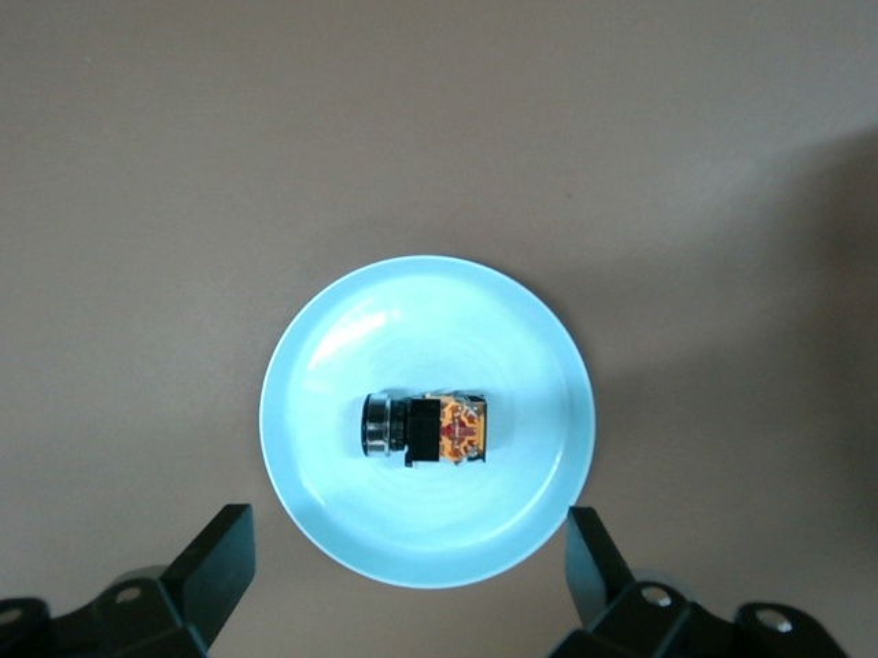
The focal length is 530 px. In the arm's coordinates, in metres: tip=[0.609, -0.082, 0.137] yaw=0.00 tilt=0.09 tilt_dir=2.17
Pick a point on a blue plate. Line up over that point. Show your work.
Blue plate: at (323, 410)
Where the gripper would land: (435, 450)
Gap right in the image ≈ -0.066 m
Gap up in the image ≈ 0.018 m
Image right, in the arm's axes = (cos(yaw), sin(yaw)) = (cos(0.00), sin(0.00)) = (1.000, 0.000)
Image up, in the arm's axes = (-sin(yaw), cos(yaw)) = (0.000, 1.000)
Move = gap right × image right + gap up × image up = -0.066 × (1.000, 0.000) + 0.018 × (0.000, 1.000) = (-0.066, 0.018) m
Goal = tip + move = (0.609, -0.082) + (-0.066, 0.018) = (0.543, -0.064) m
Length of the move = √((-0.066)² + 0.018²) = 0.068 m
Already lined up (within 0.02 m)? 0.068 ≥ 0.02, so no
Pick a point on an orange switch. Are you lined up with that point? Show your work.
Orange switch: at (428, 428)
Where the gripper would land: (435, 450)
Gap right in the image ≈ -0.003 m
Gap up in the image ≈ 0.012 m
Image right, in the arm's axes = (cos(yaw), sin(yaw)) = (cos(0.00), sin(0.00)) = (1.000, 0.000)
Image up, in the arm's axes = (-sin(yaw), cos(yaw)) = (0.000, 1.000)
Move = gap right × image right + gap up × image up = -0.003 × (1.000, 0.000) + 0.012 × (0.000, 1.000) = (-0.003, 0.012) m
Goal = tip + move = (0.609, -0.082) + (-0.003, 0.012) = (0.606, -0.070) m
Length of the move = √((-0.003)² + 0.012²) = 0.012 m
Lined up (within 0.02 m)? 0.012 < 0.02, so yes
